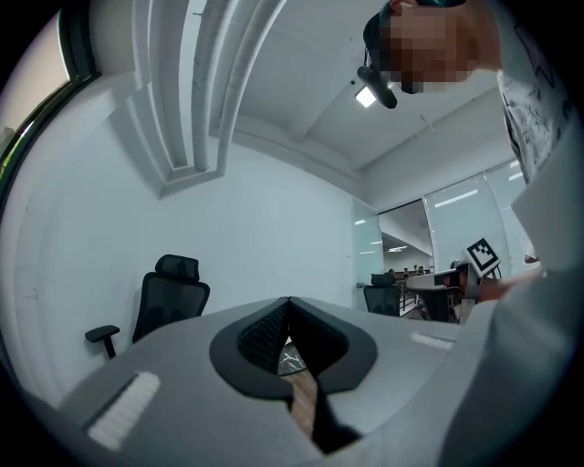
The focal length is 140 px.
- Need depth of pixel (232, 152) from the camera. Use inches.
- Pixel (232, 152) sits about 55.8 in away.
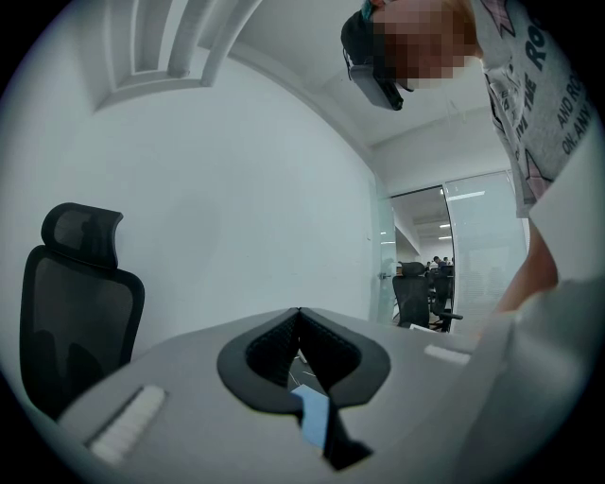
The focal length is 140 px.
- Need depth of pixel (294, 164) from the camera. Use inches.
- Pixel (294, 164) sits about 35.5 in away.
